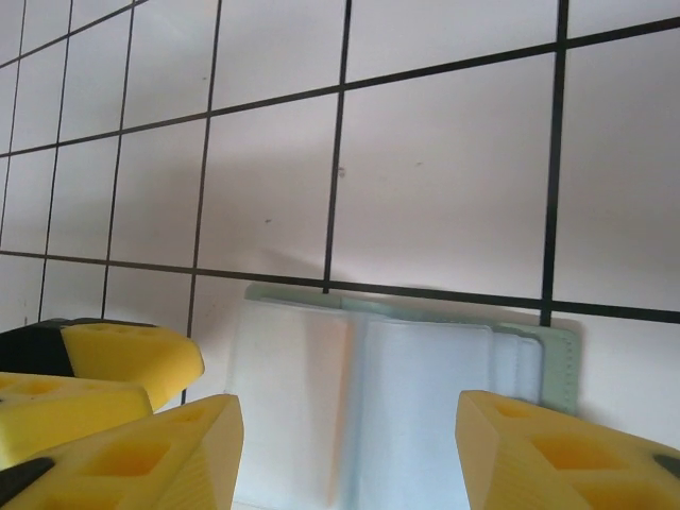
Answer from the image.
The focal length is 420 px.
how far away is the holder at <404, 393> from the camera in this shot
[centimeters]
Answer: 18.4 centimeters.
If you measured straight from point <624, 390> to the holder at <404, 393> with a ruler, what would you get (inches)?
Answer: 3.2 inches.
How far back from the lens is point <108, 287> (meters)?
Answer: 0.313 meters.
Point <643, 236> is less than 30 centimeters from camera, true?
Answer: Yes.
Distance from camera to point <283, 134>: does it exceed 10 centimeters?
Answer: Yes.
